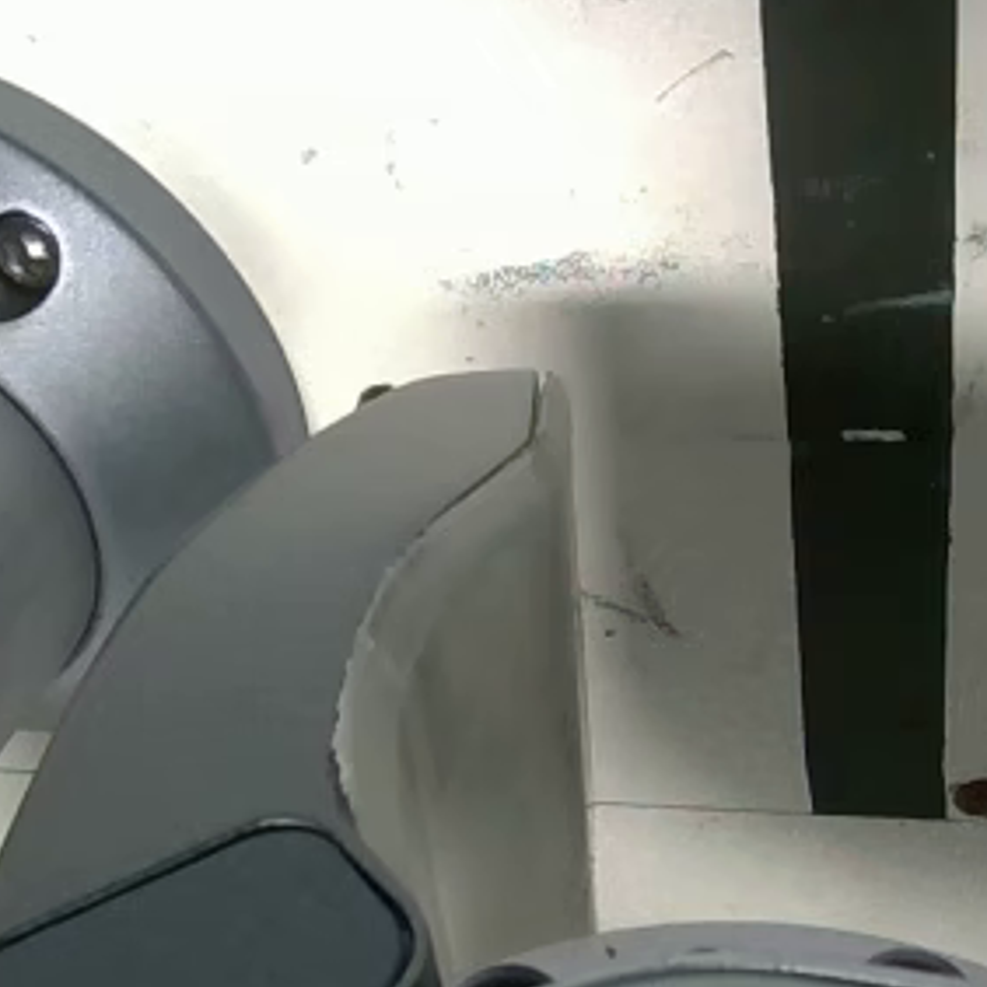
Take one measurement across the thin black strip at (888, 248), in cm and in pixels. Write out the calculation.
Actual size ≈ 2.0 cm
Endpoints: (778, 248), (953, 248)
Size in pixels = 953 - 778 = 175 px
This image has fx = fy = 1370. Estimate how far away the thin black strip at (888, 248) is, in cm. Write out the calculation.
Depth = focal length × actual size / size in pixels = 1370 × 2.0 / 175 = 15.7 cm
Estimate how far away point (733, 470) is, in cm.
17.8
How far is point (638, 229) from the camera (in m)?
0.161
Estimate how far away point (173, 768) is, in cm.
8.0
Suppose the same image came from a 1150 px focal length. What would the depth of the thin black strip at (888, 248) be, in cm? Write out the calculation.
Depth = focal length × actual size / size in pixels = 1150 × 2.0 / 175 = 13.1 cm
